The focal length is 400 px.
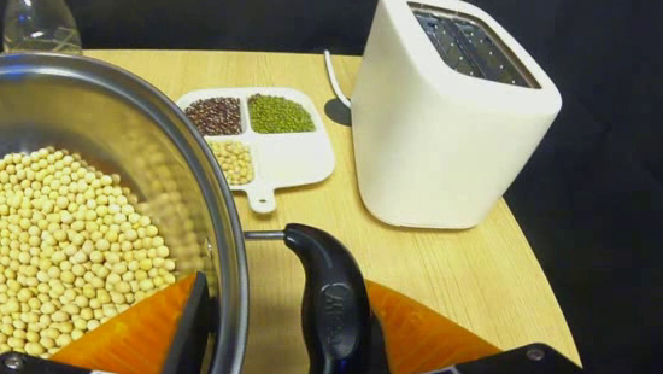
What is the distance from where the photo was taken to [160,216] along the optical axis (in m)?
0.171

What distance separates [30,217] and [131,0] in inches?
17.01

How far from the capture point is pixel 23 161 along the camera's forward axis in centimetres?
16.8

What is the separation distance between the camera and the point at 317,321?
0.108m

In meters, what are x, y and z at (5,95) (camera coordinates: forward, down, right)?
(0.151, -0.048, -0.177)

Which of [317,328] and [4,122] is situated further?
[4,122]

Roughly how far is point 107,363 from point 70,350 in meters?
0.012

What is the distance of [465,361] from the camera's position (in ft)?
0.272

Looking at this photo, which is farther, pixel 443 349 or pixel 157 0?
pixel 157 0

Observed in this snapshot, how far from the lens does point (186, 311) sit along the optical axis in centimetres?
10.5

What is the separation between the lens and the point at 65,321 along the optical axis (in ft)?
0.429

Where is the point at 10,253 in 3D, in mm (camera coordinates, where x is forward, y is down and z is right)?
(137, 47, -149)

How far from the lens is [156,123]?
5.70 inches

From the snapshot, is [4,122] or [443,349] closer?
[443,349]

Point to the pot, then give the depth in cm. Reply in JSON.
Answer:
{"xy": [24, 92], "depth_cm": 15.3}

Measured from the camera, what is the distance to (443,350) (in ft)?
0.294

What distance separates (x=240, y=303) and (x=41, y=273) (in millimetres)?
108

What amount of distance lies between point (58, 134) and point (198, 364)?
6.48 inches
